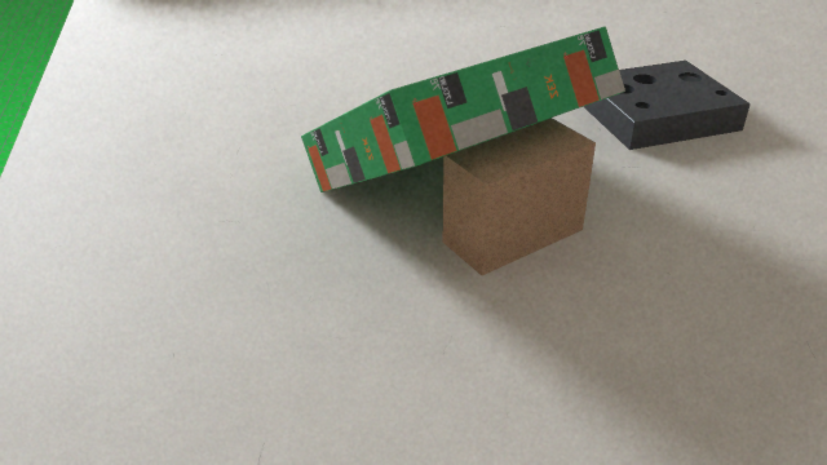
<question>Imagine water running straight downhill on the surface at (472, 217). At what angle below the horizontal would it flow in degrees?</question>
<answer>90</answer>
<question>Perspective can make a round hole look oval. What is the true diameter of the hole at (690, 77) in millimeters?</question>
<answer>19</answer>
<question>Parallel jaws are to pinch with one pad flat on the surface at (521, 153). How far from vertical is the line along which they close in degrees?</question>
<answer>0</answer>
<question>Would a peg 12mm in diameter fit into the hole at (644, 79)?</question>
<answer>Yes.</answer>
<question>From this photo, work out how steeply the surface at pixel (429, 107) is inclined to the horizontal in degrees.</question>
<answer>56</answer>
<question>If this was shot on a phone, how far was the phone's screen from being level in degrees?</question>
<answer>54</answer>
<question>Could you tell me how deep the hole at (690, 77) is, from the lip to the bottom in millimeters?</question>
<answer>3</answer>
